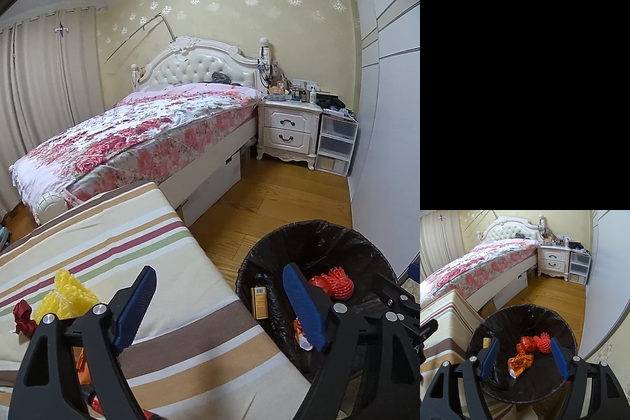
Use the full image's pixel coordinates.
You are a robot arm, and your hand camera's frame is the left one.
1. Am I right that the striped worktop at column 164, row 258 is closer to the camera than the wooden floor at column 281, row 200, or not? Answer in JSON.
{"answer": true}
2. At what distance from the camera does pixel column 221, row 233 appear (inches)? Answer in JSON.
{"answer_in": 44.1}
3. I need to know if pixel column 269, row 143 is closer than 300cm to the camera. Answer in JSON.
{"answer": true}
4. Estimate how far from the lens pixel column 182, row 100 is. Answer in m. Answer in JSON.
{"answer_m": 1.270}
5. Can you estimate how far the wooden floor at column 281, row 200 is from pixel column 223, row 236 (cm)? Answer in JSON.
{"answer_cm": 50.4}
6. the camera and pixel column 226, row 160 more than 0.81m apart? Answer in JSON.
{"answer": true}
